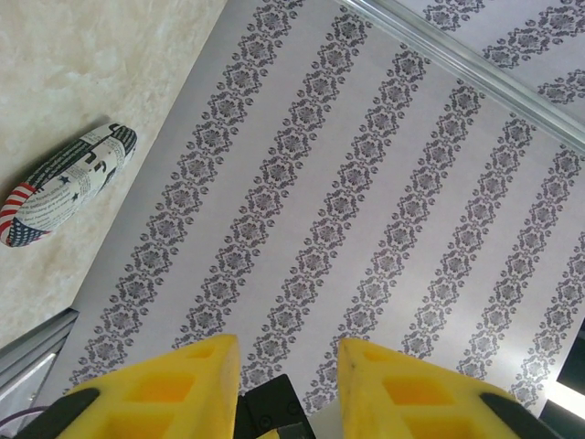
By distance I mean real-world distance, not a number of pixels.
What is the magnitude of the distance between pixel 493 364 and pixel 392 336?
0.777 feet

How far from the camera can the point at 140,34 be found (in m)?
0.341

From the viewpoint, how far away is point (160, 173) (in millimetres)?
626

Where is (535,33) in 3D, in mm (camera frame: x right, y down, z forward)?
(404, -307, 577)

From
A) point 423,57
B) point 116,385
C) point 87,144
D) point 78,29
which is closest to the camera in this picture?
point 116,385

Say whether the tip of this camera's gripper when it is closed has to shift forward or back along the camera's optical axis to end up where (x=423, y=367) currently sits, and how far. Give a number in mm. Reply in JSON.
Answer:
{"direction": "back", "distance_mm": 20}

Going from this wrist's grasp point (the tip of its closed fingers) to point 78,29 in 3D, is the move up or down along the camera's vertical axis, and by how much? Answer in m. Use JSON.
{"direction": "up", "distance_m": 0.169}

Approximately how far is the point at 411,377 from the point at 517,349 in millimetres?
856

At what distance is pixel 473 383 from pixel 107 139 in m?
0.343

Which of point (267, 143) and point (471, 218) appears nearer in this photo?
point (267, 143)

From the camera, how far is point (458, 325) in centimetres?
72.9

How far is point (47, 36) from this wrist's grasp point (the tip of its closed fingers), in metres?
0.250

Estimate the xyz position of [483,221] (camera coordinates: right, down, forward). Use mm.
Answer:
(402, -1, 728)

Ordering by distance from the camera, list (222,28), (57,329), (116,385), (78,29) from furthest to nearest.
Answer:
(222,28), (57,329), (78,29), (116,385)

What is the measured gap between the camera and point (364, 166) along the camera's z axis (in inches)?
26.98

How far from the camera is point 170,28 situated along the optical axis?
407mm

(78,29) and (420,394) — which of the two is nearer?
(420,394)

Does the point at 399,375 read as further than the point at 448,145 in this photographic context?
No

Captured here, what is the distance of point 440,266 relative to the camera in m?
0.718

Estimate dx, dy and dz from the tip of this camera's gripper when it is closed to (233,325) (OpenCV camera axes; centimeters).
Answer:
(-9.8, 15.4, 56.5)

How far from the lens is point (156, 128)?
1.796 feet

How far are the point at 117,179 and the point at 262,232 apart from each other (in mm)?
267

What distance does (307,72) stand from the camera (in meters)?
0.661

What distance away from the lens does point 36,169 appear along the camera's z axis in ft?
0.928

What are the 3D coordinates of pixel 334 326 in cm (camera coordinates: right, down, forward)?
(9.1, 19.8, 69.0)

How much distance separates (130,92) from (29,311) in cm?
27.1

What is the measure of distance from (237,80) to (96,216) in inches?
13.42
